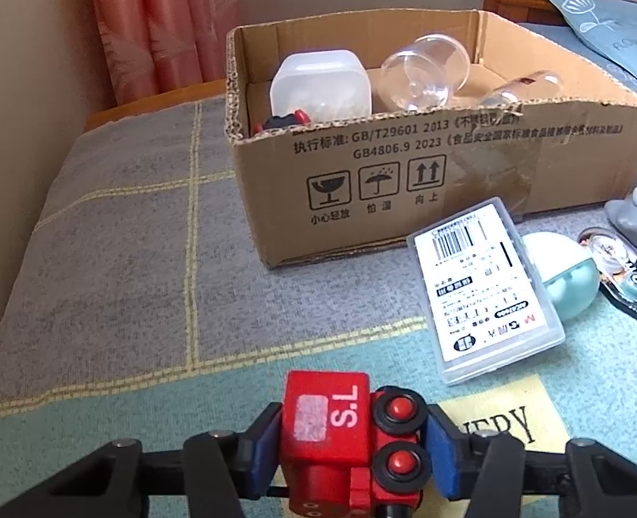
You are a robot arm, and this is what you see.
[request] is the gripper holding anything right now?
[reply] no, its jaws are spread wide and it doesn't look like it's holding anything.
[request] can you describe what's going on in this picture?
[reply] an open cardboard box with a few clear and whitish containers in it sits on a grey and teal cloth with yellow stitched lines. in front of it are a flat clear case with a white label, a rounded white and teal item and a few other small things at the right edge. a red and black gripper reaches in from the bottom, and there's a pinkish curtain at the back left.
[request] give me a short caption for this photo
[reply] red and black gripper facing a cardboard box on a bed-like surface
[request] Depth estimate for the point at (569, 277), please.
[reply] 7.4 inches
